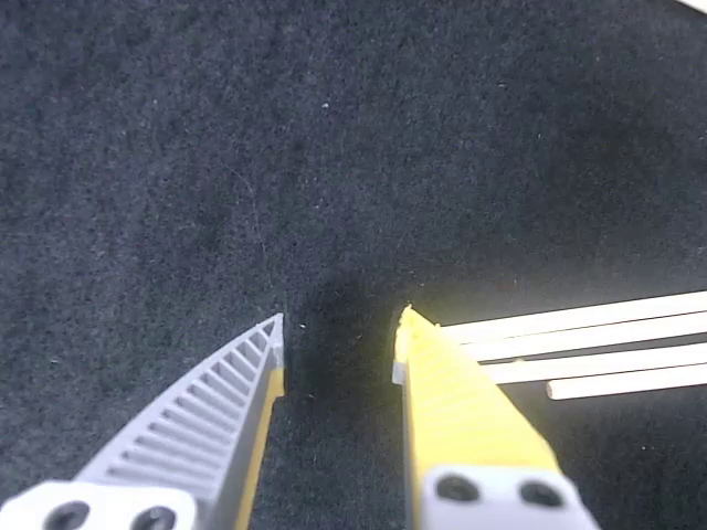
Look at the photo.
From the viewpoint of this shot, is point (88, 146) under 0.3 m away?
yes
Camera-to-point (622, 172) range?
0.148 m
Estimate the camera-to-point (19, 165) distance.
0.136 m
